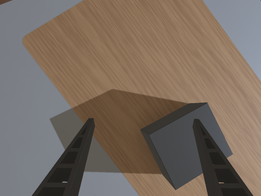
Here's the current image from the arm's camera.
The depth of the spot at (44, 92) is 36 cm.
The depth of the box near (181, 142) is 31 cm.
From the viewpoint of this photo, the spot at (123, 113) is 37 cm away.
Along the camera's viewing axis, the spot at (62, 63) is 37 cm out.
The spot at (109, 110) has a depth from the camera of 37 cm.
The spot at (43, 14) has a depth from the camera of 37 cm.
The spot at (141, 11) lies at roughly 39 cm from the camera.
